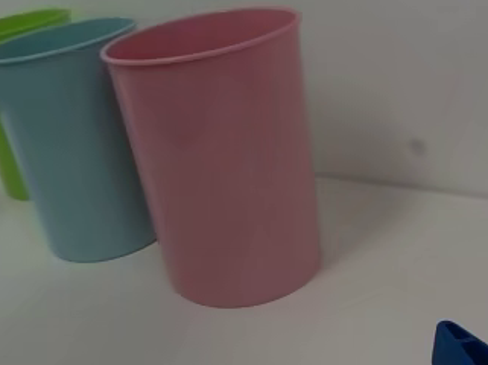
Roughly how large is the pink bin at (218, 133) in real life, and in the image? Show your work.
Physical size ≈ 26.2 cm
Edge pixels: (198, 16), (230, 306)
Size in pixels = sqrt((230 - 198)^2 + (306 - 16)^2) = 292 px
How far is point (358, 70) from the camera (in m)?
0.575
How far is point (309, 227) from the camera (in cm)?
50.2
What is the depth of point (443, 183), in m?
0.581
